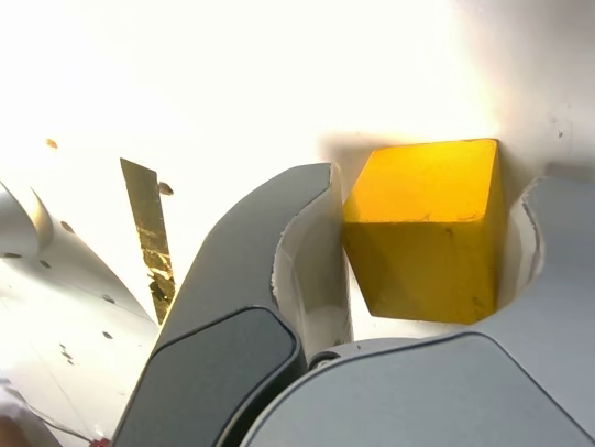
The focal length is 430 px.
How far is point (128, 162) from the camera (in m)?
0.198
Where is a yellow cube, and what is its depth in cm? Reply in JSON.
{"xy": [423, 230], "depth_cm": 10.7}
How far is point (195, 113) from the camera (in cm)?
16.5
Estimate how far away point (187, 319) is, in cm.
7.5
